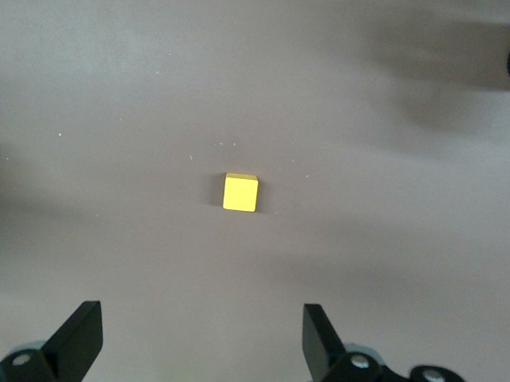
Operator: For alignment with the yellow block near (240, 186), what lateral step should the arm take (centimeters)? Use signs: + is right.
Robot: 3.3
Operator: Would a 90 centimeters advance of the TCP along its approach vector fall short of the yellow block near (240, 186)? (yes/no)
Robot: No.
